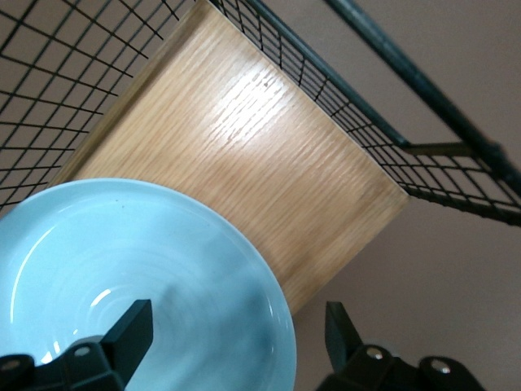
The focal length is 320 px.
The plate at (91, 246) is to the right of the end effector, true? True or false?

False.

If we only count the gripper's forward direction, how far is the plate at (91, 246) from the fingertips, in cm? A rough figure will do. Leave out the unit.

2

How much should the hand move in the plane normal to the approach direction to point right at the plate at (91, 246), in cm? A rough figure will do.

left by 9, then up by 3

